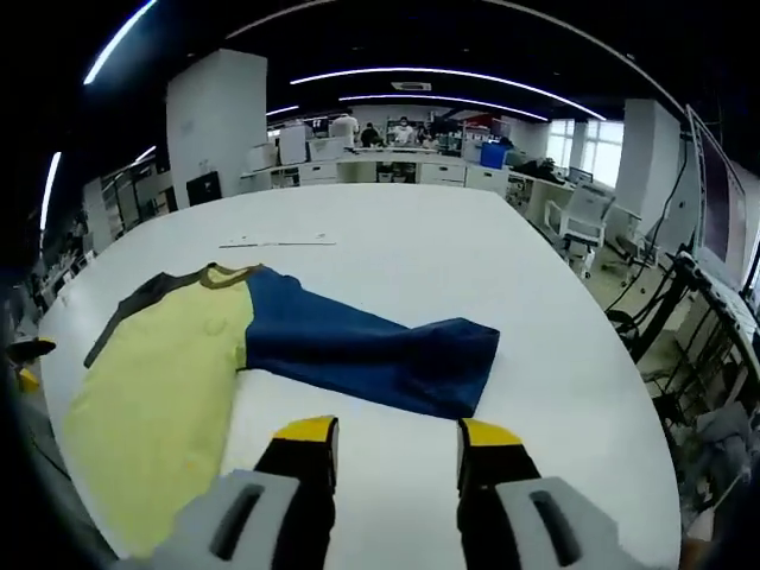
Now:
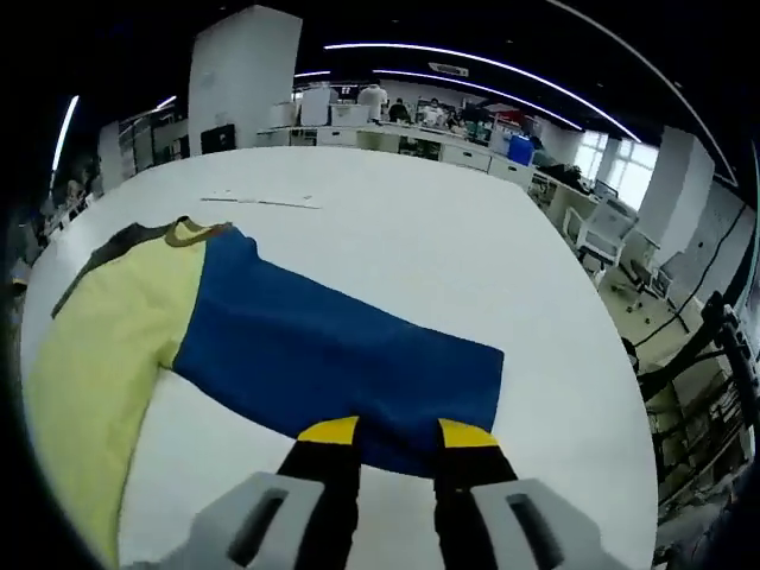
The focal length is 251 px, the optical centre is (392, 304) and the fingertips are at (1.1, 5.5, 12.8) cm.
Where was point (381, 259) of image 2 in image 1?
[395, 275]
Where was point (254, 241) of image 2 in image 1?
[294, 278]
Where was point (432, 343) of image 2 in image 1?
[447, 331]
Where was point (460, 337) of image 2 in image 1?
[468, 320]
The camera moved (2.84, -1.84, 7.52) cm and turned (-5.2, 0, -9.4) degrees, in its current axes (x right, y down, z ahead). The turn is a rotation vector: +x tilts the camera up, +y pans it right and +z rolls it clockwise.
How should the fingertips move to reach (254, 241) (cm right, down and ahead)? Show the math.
Match in image 1: (294, 278)
Lens distortion: too large to triangulate
Depth by eye: about 25.2 cm
Right of the camera: about -15.9 cm
Down from the camera: about -7.2 cm
From the fingertips = (right, down, depth) - fingertips = (-15.9, -7.2, 25.2) - (1.1, 5.5, 12.8) = (-17.0, -12.7, 12.4) cm
Between the fingers? no
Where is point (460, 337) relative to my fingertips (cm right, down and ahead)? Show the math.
Match in image 1: (468, 320)
Lens distortion: small
Without the rotation = (468, 320) rotated by (5.2, 0, 9.4) degrees = (466, 309)
Disparity in y = 309 - 337 = -28 px
Pixels from centre = 309 - 304 = 5 px
Depth = (focal length * move down - pixels from centre * move ahead) / disparity = (251 * (-1.84) - 5 * 7.52) / (-28) = (-461.84 - 37.6) / (-28) = -499.44 / (-28) = 17.8 cm
Right of the camera: about 5.0 cm
Down from the camera: about 2.5 cm
From the fingertips = (right, down, depth) - fingertips = (5.0, 2.5, 17.8) - (1.1, 5.5, 12.8) = (3.9, -3.0, 5.0) cm
Between the fingers? no
